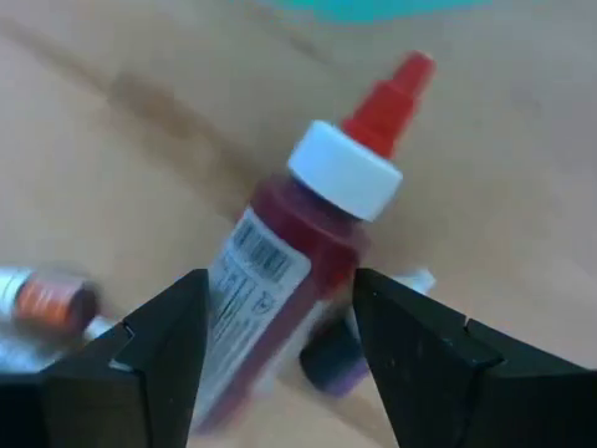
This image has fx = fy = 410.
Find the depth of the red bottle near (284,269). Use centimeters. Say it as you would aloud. nine centimetres
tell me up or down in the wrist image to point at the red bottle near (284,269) up
